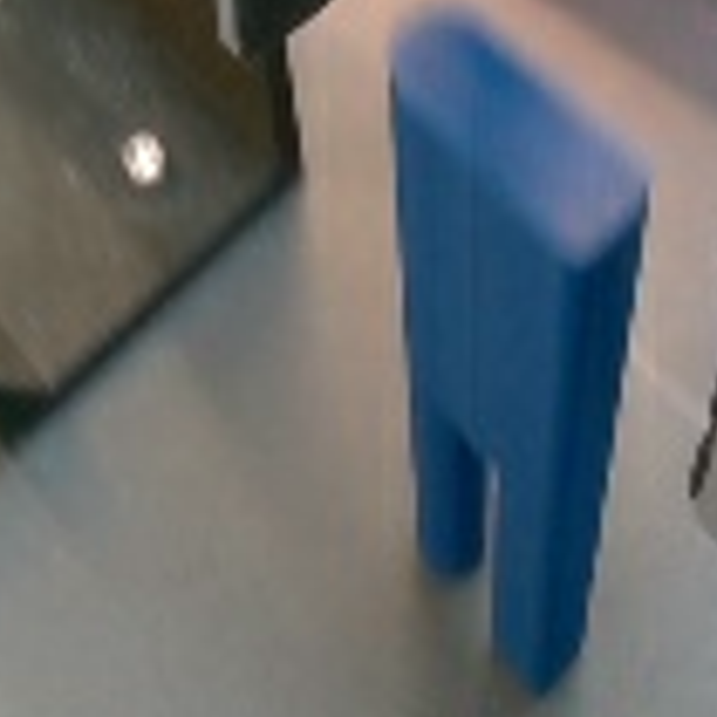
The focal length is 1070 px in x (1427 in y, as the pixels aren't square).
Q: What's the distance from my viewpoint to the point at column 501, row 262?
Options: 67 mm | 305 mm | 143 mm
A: 143 mm
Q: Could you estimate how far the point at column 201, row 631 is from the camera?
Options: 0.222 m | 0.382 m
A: 0.222 m
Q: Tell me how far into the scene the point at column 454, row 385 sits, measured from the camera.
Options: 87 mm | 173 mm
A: 173 mm
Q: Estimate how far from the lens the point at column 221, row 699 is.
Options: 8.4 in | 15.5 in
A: 8.4 in
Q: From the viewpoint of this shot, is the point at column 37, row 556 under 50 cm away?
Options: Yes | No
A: Yes
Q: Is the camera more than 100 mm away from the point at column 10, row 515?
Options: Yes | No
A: Yes
